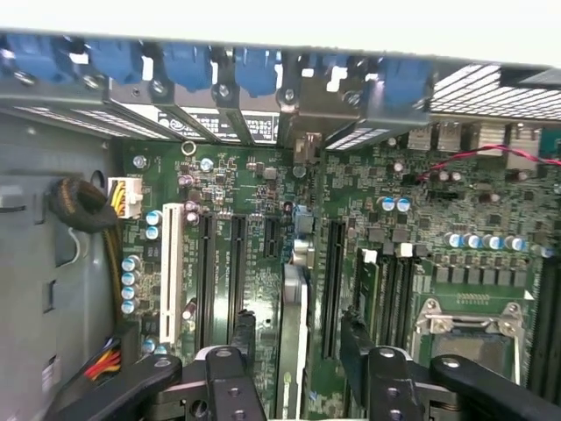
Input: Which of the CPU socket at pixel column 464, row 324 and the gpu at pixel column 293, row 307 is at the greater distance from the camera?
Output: Probably the CPU socket.
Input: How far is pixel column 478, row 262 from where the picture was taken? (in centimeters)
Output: 22.5 cm, roughly.
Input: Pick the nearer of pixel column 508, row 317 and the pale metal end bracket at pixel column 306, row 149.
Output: the pale metal end bracket at pixel column 306, row 149
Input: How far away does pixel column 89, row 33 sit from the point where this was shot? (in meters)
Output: It's 0.068 m away.
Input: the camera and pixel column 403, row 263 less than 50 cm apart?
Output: yes
